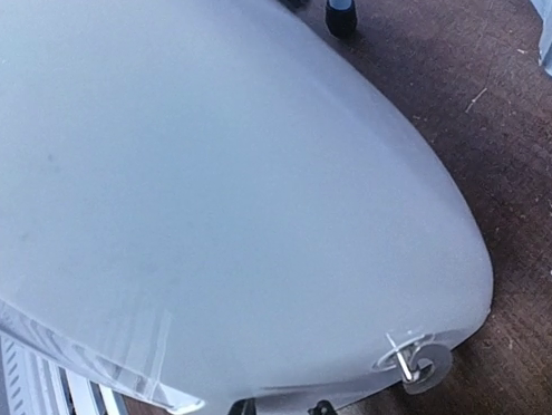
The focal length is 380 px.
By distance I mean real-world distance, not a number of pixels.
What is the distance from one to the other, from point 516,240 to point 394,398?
0.077 meters

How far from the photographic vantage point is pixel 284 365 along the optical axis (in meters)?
0.082

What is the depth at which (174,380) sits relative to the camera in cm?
7.3

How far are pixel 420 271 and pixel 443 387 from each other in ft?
0.229

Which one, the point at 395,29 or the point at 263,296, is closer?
the point at 263,296

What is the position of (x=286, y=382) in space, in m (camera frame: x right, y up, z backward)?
(0.003, -0.043, -0.087)

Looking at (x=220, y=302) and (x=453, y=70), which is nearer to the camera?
(x=220, y=302)

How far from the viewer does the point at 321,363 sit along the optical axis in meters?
0.086

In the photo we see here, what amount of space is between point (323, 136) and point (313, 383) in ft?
0.221

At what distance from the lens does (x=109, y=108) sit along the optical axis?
4.4cm

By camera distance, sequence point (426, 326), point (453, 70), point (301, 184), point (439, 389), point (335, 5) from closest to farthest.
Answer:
point (301, 184), point (426, 326), point (439, 389), point (453, 70), point (335, 5)

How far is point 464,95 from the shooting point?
165mm

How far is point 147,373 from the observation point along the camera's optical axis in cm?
6.9

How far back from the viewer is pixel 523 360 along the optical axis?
0.350ft

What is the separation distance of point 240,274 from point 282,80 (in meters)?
0.032

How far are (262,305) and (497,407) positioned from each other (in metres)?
0.102

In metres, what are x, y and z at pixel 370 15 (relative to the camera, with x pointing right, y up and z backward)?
(0.062, 0.127, -0.222)

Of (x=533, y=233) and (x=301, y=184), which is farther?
(x=533, y=233)

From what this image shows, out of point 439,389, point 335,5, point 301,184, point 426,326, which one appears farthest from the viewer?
point 335,5

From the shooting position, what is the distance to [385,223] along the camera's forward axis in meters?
0.067

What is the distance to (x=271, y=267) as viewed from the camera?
0.212 feet

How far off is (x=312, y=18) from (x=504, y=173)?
0.176m

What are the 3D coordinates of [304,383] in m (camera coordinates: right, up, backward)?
(0.008, -0.045, -0.090)
